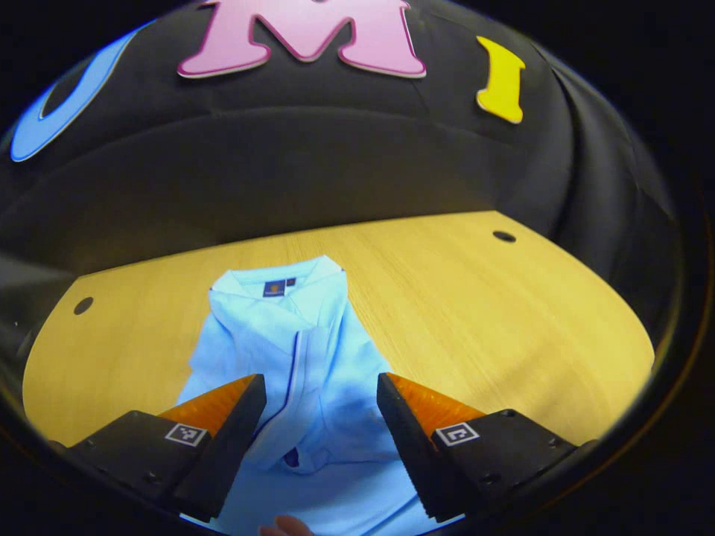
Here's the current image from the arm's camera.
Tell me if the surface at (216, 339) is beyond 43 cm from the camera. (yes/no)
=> no
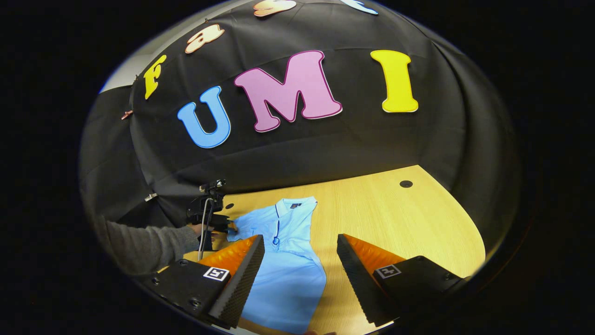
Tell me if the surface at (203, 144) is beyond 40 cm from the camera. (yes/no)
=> yes
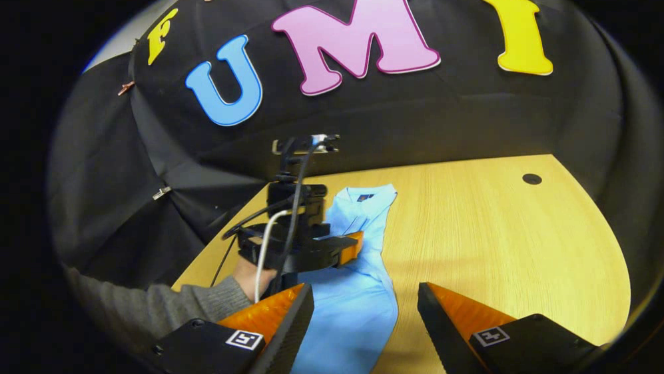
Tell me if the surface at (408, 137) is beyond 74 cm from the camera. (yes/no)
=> no
